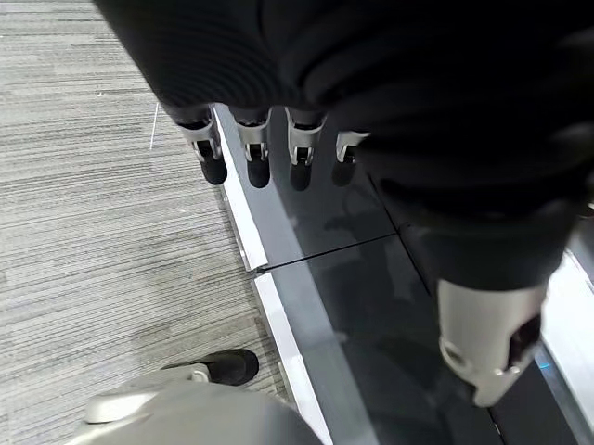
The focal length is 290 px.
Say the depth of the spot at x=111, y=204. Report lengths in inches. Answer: Around 25.2 in.
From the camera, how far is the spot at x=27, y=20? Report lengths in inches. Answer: Around 29.4 in.
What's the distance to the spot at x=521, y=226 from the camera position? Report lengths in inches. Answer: Around 2.4 in.
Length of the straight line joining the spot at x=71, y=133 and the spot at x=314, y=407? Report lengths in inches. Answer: Around 31.0 in.
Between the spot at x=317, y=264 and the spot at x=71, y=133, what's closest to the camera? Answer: The spot at x=317, y=264.
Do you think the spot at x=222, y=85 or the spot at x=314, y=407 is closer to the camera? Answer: The spot at x=222, y=85.
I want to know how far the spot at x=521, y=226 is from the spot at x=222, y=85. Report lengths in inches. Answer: Around 3.0 in.
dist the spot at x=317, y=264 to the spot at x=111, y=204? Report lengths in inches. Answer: Around 18.6 in.
